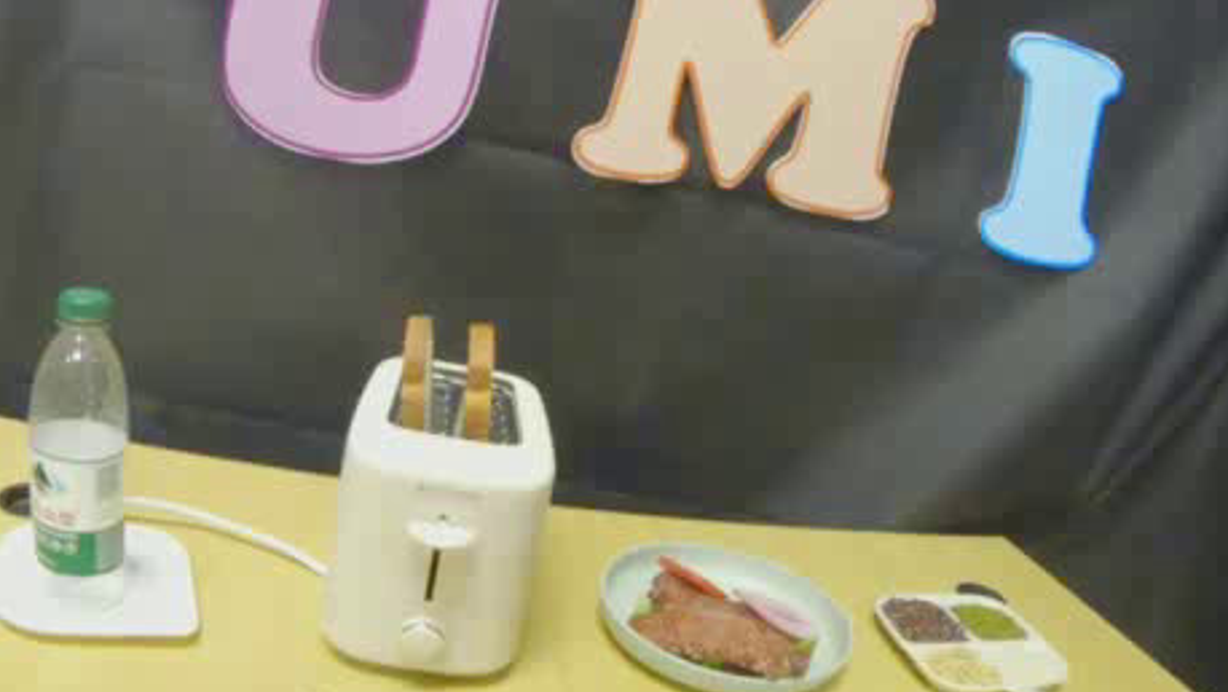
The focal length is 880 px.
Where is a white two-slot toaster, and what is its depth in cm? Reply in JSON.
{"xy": [438, 492], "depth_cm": 46.6}
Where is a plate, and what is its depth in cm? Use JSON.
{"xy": [628, 591], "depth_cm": 64.6}
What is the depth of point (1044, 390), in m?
0.916
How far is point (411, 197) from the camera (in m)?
0.827
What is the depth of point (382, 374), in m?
0.597
